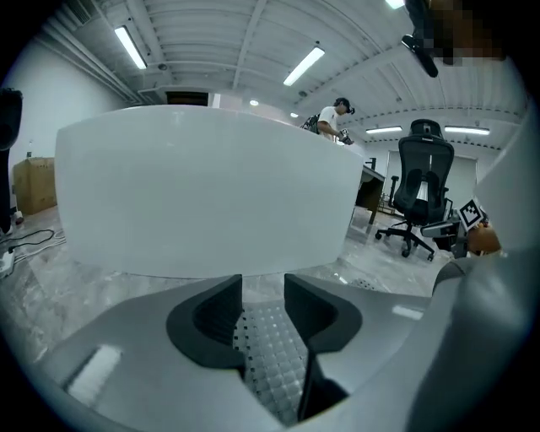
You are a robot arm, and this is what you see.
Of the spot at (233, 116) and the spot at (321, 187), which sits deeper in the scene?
The spot at (321, 187) is the more distant one.
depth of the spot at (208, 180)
Roughly 343 mm from the viewpoint.
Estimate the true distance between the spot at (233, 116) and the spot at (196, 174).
Around 198 mm, point to point.
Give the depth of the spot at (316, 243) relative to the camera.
Its depth is about 561 mm.
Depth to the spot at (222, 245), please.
418 mm or so.
